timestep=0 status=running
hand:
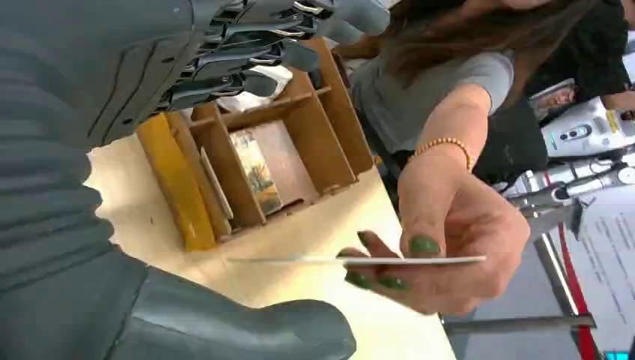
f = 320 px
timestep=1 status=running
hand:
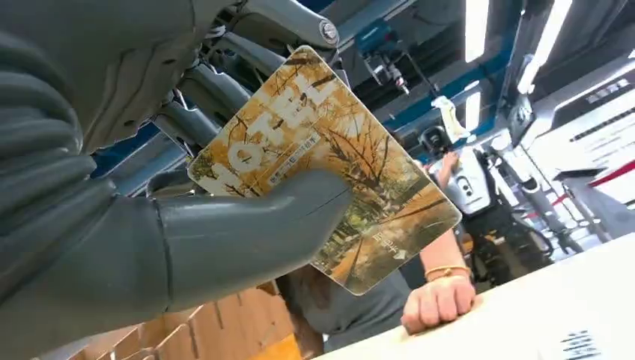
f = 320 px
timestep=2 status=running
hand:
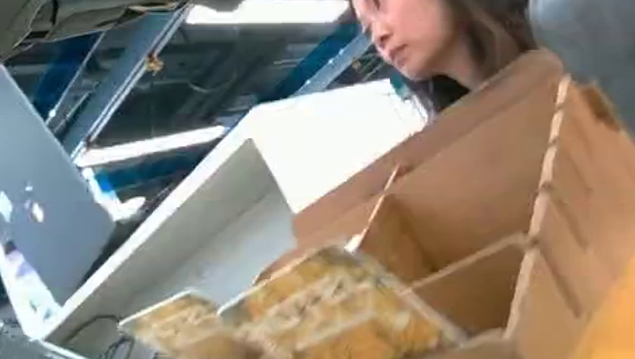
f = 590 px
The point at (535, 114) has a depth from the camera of 221 mm.
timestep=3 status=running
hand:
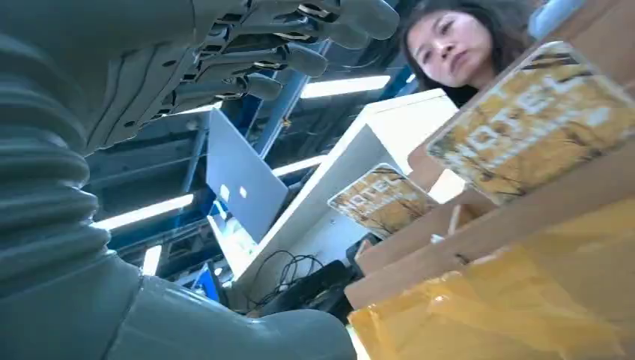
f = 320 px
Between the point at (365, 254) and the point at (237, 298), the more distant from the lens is the point at (237, 298).
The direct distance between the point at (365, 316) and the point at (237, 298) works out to 928 mm.
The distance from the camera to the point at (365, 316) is 197 mm.
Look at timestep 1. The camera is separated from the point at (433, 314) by 366 mm.
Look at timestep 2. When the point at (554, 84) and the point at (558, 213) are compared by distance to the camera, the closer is the point at (558, 213).
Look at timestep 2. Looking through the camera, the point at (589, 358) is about 134 mm away.
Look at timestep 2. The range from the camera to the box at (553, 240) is 143 mm.
